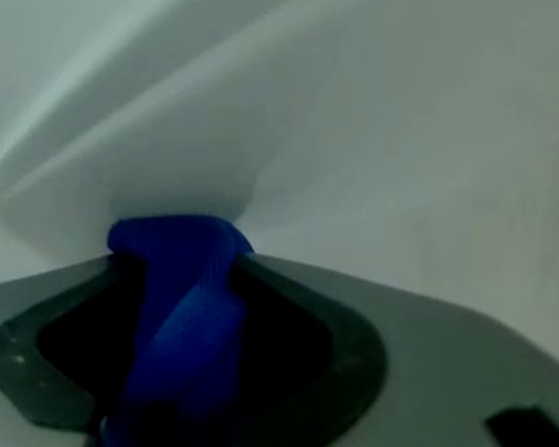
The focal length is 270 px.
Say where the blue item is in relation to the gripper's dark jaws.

The blue item is between the gripper's dark jaws.

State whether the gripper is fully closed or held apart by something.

The gripper is closed around a blue item, which keeps its jaws apart.

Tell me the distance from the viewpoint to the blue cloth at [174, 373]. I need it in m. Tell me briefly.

0.085 m or so.

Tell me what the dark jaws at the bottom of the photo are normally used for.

Gripping and holding objects

